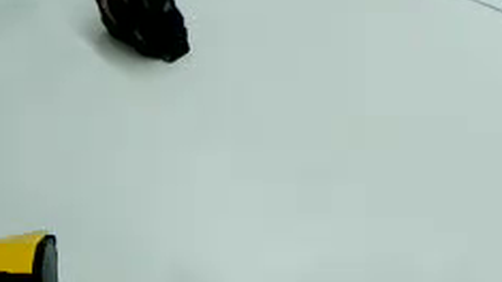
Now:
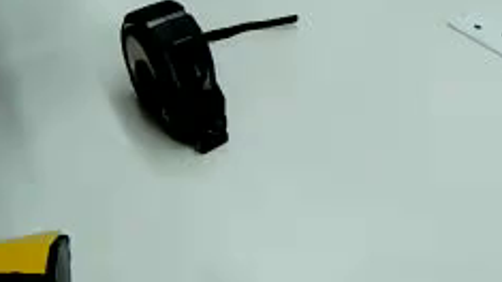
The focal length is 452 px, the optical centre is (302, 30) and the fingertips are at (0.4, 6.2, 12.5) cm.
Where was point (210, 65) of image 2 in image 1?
out of view
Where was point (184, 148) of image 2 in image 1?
[155, 61]
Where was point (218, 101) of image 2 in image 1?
[179, 20]
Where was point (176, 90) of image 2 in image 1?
[145, 11]
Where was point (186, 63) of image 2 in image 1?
out of view
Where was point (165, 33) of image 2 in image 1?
out of view
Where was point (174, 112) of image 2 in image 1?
[144, 31]
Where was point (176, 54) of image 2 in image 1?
out of view
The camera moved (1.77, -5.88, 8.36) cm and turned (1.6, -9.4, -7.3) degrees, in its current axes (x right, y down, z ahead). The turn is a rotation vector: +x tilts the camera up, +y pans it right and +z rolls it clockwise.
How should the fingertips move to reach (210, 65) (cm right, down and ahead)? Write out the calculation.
Same point in image 1: out of view, so can't triangulate
Depth ≈ 31.1 cm
Right of the camera ≈ -6.5 cm
Down from the camera ≈ 2.5 cm
Offset = (right, down, depth) − fingertips = (-6.5, 2.5, 31.1) − (0.4, 6.2, 12.5) = (-6.9, -3.7, 18.6) cm
Would the fingertips close on that exact spot? no
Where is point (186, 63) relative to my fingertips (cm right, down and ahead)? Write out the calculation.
Same point in image 1: out of view, so can't triangulate
Depth ≈ 29.4 cm
Right of the camera ≈ -7.7 cm
Down from the camera ≈ 2.2 cm
Offset = (right, down, depth) − fingertips = (-7.7, 2.2, 29.4) − (0.4, 6.2, 12.5) = (-8.1, -4.0, 16.9) cm
Would the fingertips close on that exact spot? no
